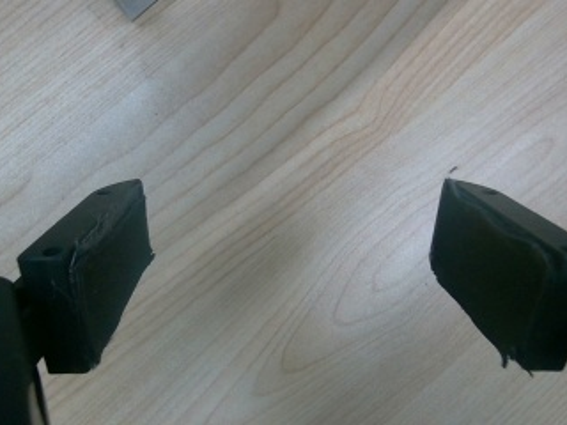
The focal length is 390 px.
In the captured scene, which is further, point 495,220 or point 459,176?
point 459,176

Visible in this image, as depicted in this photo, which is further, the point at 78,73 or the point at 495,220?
the point at 78,73

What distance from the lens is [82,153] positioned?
6.16 inches

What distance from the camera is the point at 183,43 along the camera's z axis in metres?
0.162

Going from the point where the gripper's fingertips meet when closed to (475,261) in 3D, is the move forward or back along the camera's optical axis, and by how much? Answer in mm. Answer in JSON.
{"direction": "back", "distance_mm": 18}

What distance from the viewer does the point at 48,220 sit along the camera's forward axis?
0.506 feet

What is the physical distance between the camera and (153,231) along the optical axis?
0.158m

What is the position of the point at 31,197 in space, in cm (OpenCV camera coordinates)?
(-10.5, -0.6, 15.4)

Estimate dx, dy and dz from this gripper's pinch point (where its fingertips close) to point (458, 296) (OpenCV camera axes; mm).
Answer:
(44, 26, -10)

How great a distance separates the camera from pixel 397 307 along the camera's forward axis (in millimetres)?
166

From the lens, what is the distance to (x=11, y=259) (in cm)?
15.2

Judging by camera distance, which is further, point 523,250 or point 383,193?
point 383,193

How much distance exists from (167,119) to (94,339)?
108mm

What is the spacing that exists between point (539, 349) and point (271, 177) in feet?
0.364

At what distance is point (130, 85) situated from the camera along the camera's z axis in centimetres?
16.0

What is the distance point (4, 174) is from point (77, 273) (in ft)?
0.389

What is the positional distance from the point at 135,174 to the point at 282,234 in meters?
0.067

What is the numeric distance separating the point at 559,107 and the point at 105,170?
201 mm

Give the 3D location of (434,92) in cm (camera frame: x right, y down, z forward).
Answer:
(6.6, -5.3, 17.2)

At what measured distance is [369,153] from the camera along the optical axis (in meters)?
0.168

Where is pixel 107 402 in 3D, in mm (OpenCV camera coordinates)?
(-72, 78, 154)

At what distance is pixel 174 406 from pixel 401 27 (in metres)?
0.189

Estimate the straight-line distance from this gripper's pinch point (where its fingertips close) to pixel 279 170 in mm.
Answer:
58

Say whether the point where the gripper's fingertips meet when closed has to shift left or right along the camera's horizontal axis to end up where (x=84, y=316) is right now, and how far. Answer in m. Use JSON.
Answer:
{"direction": "left", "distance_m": 0.038}

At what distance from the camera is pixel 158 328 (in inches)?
6.17
